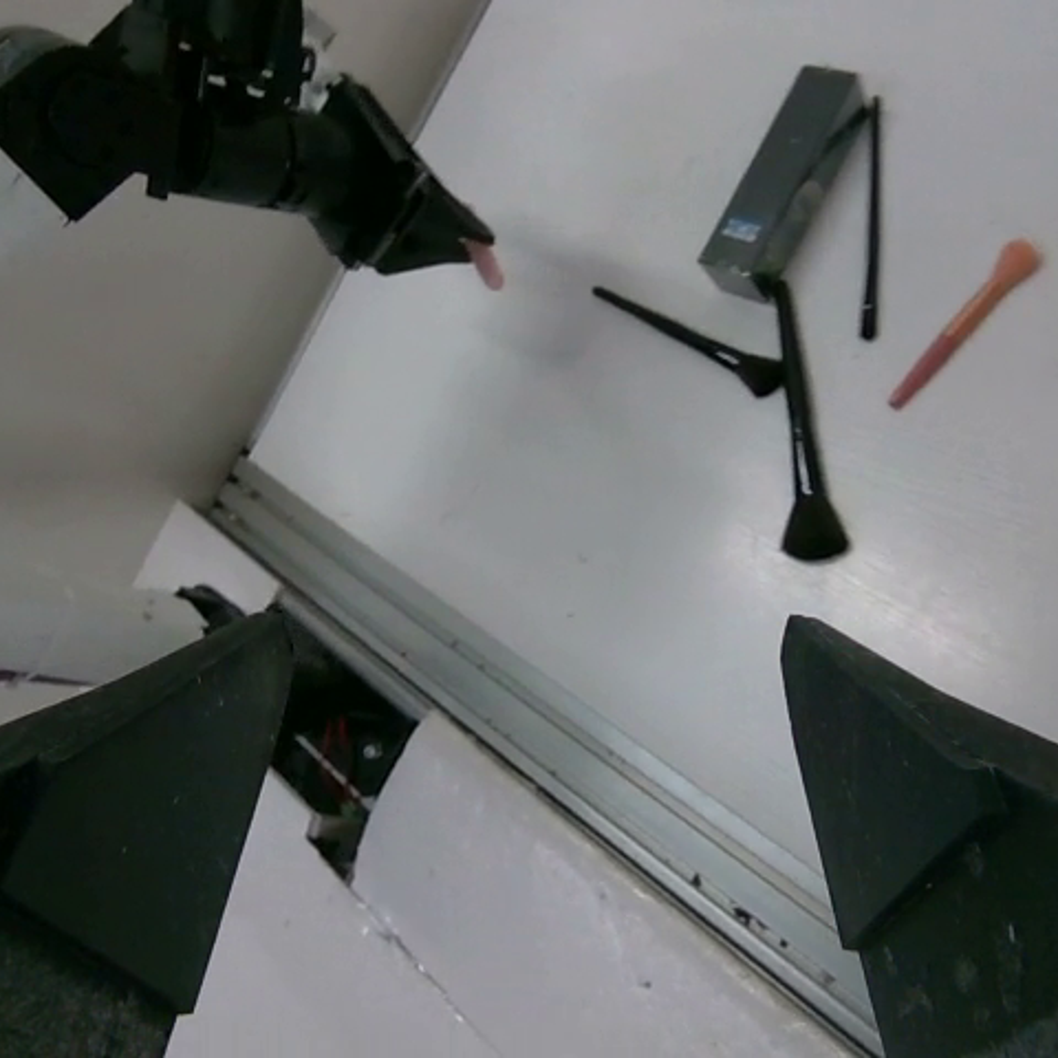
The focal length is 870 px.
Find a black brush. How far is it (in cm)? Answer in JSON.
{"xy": [759, 373], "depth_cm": 56.2}
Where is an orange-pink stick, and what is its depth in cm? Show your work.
Pixel: (1019, 258)
Endpoints: (895, 388), (1033, 246)
Size in the image = sqrt((1033 - 895)^2 + (388 - 246)^2) = 198 px
True size ≈ 10.8 cm
Depth = focal length * true size / size in the image = 870 * 10.8 / 198 = 47.5 cm
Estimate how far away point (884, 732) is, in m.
0.100
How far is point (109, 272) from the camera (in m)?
0.725
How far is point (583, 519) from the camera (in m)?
0.613
